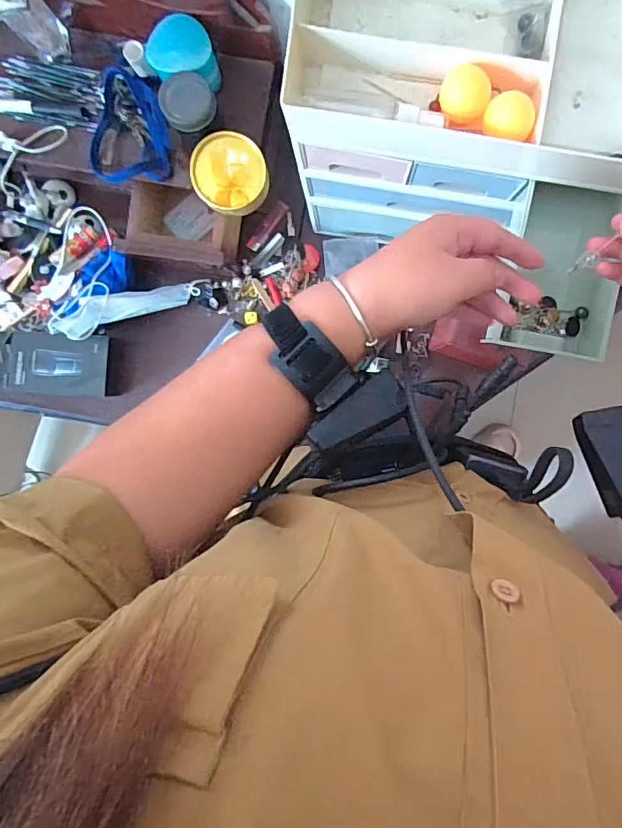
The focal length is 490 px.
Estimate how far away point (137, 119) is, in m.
0.528
